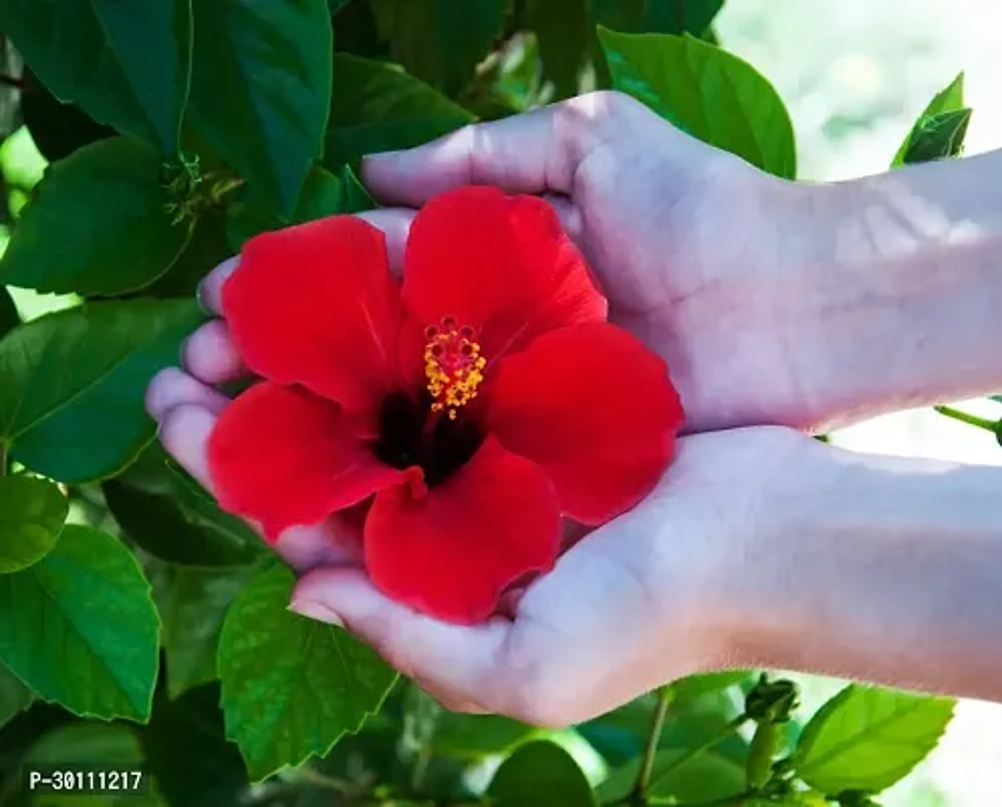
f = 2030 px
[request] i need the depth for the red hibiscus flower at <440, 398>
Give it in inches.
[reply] approximately 21.9 inches
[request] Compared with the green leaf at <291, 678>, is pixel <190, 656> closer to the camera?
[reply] no
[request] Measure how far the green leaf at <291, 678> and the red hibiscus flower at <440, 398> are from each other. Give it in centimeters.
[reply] approximately 8.7 centimeters
